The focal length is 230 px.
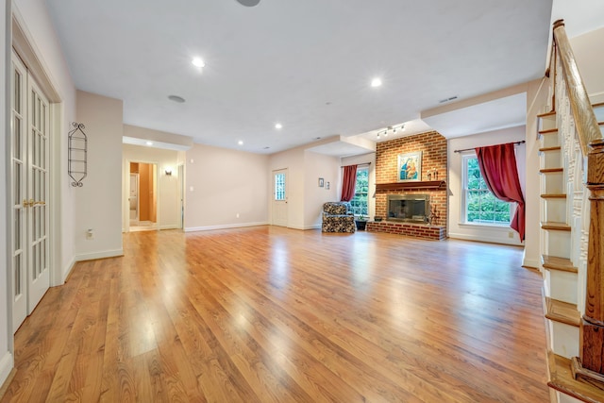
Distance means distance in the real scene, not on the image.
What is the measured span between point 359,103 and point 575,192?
319cm

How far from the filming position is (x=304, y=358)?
133cm

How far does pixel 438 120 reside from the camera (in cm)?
425

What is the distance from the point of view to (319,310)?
1.90 meters

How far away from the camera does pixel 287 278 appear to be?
265 cm

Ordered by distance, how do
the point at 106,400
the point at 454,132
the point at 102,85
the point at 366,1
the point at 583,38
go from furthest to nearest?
the point at 454,132 > the point at 102,85 > the point at 583,38 > the point at 366,1 > the point at 106,400

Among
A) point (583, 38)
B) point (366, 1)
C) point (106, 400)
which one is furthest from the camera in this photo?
point (583, 38)

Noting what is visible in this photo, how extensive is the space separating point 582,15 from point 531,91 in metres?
1.15

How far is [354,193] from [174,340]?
650 centimetres

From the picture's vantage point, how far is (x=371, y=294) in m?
2.21

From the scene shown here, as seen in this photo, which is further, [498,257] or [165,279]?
[498,257]

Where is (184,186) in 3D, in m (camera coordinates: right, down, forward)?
(-3.24, -0.42, 6.26)

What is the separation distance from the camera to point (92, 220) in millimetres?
3371

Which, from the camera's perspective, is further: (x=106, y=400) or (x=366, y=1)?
(x=366, y=1)

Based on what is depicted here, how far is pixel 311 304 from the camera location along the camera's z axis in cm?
202

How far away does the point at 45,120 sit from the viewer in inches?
91.4

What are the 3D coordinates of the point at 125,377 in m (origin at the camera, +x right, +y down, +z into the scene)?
(-0.92, 0.91, 1.18)

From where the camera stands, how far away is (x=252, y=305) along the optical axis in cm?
199

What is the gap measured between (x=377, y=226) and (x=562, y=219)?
489cm

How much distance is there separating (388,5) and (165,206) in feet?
23.3

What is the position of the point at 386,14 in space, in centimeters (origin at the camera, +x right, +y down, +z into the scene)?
(75, -166, 202)

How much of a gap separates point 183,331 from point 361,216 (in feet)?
20.6

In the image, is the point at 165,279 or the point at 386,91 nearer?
the point at 165,279
